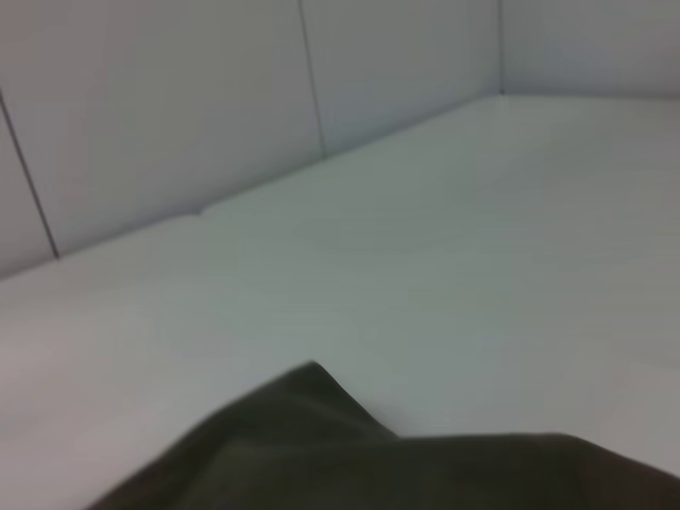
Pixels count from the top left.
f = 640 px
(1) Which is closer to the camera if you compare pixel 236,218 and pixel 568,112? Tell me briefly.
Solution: Pixel 236,218.
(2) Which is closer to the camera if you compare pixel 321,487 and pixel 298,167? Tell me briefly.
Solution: Pixel 321,487.
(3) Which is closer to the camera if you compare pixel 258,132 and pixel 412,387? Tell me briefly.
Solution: Pixel 412,387.
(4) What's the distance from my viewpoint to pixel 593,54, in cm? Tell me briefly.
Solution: About 96.6cm from the camera.
